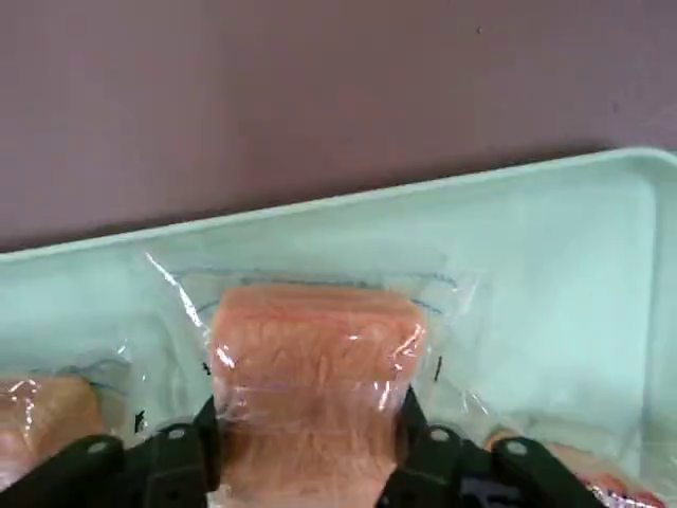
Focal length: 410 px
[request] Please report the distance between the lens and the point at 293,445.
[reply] 12.3 cm.
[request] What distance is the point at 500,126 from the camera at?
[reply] 16.1 cm.
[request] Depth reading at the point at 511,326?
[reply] 18.5 cm.
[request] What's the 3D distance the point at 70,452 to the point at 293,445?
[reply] 5.8 cm.
